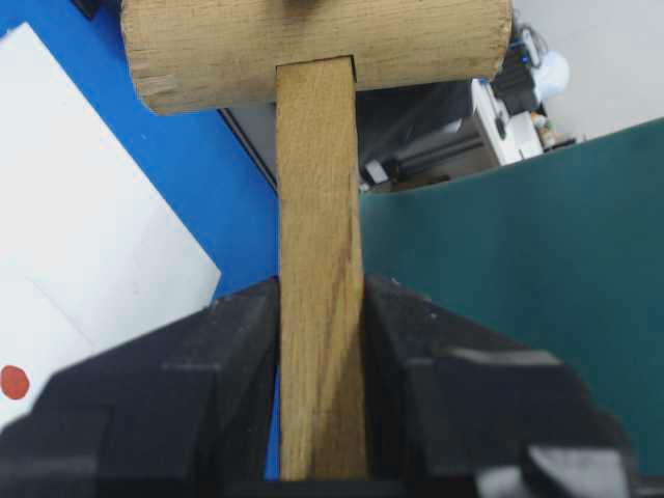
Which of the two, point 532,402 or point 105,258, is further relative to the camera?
point 105,258

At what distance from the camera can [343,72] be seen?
151mm

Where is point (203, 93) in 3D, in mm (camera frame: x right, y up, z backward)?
(-29, 38, -157)

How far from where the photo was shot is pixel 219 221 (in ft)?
1.84

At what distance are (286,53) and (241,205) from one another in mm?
455

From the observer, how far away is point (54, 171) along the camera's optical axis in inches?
16.01

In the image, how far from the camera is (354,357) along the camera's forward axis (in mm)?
125

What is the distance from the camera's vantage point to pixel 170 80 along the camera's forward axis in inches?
6.09

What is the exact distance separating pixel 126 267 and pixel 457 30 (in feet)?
1.10

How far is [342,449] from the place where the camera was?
119 mm

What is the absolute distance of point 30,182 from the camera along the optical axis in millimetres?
387

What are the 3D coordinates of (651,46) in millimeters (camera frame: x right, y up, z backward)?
(883, 581, -1838)

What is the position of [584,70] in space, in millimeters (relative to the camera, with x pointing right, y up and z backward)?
(731, 537, -1918)

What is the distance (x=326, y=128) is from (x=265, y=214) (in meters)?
0.50

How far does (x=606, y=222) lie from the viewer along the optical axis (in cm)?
49.4

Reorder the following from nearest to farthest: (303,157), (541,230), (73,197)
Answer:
(303,157), (73,197), (541,230)

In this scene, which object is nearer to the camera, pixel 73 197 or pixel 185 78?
pixel 185 78

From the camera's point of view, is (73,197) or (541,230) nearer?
(73,197)

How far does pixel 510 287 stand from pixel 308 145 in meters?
0.40

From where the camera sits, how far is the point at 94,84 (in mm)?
470

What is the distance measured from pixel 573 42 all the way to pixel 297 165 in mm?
1993

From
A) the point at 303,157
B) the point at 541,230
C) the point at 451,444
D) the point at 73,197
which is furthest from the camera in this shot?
the point at 541,230

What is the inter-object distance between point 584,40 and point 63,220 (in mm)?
1834
